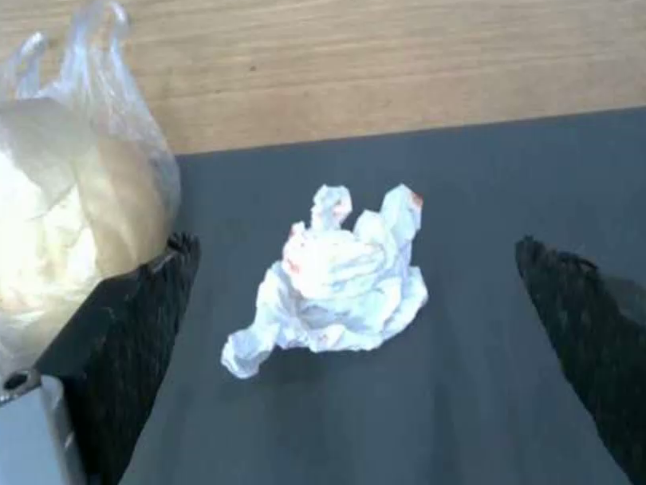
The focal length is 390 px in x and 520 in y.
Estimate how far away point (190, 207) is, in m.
0.19
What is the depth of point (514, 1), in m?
0.27
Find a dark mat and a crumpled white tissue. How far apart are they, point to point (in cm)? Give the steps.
Dark mat: at (463, 409), depth ≈ 15.1 cm
Crumpled white tissue: at (339, 281), depth ≈ 15.4 cm
Gap in the image plane ≈ 6.1 cm
Depth gap = 15.4 - 15.1 = 0.3 cm
Total distance = sqrt(gap in the image plane^2 + depth gap^2) = sqrt(6.1^2 + 0.3^2) = 6.1 cm
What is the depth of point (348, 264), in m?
0.15
